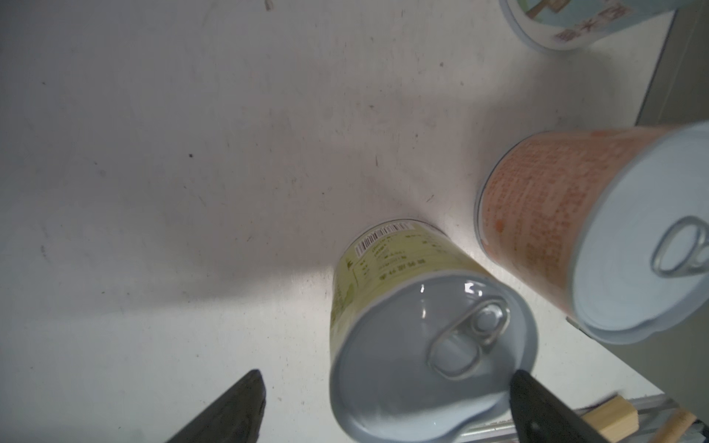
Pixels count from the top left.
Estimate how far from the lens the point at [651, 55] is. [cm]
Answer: Approximately 12.3 centimetres
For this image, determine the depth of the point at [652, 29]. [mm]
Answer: Approximately 119 millimetres
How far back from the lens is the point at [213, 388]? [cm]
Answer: Approximately 14.1 centimetres
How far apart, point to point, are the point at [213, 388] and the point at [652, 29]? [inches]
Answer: Approximately 11.4 inches
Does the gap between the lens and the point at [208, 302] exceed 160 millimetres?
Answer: Nope
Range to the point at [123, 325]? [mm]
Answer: Approximately 121 millimetres
